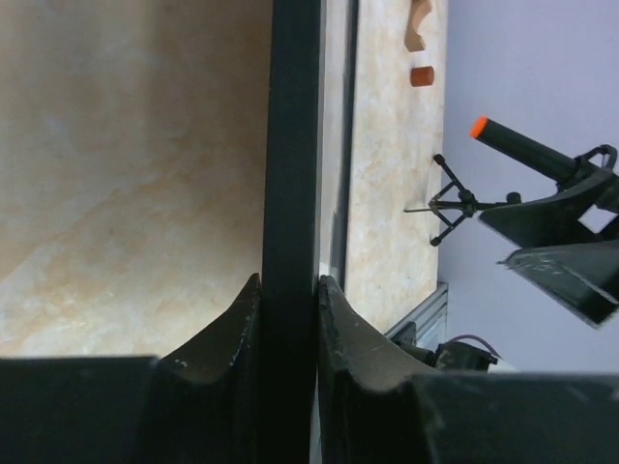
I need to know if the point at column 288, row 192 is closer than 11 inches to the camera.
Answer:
yes
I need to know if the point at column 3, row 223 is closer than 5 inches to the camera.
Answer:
no
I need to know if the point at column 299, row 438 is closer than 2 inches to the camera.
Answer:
no
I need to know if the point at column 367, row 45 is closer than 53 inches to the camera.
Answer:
yes
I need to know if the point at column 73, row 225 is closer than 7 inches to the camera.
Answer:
no
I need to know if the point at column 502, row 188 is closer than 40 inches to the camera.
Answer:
yes
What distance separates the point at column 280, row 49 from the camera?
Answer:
Estimated at 5.1 inches.
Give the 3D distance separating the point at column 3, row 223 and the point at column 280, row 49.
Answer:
approx 7.5 inches
